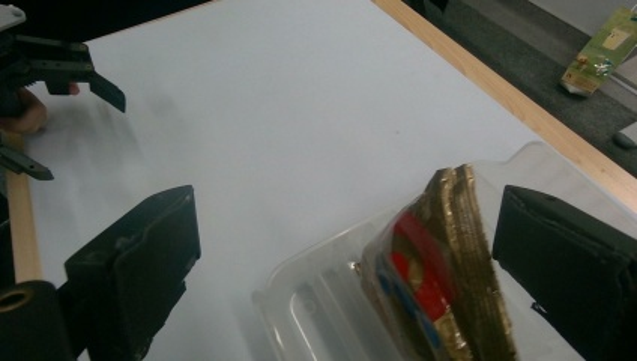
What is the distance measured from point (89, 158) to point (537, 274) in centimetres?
41.3

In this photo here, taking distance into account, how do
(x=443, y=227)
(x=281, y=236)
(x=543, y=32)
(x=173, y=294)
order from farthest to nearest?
1. (x=543, y=32)
2. (x=281, y=236)
3. (x=443, y=227)
4. (x=173, y=294)

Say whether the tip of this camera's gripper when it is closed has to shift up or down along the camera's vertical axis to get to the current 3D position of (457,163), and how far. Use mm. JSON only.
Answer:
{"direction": "up", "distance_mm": 24}

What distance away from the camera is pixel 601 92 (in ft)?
3.983

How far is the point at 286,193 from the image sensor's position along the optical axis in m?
0.330

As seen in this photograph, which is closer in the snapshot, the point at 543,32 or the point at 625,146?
the point at 625,146

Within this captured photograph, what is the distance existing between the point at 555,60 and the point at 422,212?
157.1 centimetres

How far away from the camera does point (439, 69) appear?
41.7cm

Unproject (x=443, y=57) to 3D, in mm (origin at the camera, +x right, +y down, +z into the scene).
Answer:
(173, -167, 446)

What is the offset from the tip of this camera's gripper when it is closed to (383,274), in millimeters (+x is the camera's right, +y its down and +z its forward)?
(22, 38, 41)

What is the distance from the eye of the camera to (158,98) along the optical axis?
0.399 meters

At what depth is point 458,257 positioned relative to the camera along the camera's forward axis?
0.107 metres

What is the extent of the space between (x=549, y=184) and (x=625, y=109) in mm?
1332

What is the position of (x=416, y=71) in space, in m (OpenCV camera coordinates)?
(0.126, -0.139, 0.417)

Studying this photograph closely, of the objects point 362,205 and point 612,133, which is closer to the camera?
point 362,205

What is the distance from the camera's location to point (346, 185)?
334 mm

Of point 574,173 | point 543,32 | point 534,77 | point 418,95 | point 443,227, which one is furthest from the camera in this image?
point 543,32

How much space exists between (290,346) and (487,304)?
0.647 feet

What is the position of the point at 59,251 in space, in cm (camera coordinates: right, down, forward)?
(-24.1, 6.7, 30.2)

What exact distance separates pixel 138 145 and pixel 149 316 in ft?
1.136

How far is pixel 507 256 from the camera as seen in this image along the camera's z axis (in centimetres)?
8.7

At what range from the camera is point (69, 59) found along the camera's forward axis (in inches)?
12.30

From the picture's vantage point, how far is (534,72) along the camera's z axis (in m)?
1.270

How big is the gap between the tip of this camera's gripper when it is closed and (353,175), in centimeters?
23.0

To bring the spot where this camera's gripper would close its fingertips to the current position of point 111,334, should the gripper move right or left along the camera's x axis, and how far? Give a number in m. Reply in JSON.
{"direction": "left", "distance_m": 0.047}

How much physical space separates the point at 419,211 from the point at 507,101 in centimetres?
36.3

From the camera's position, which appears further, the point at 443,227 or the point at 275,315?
the point at 275,315
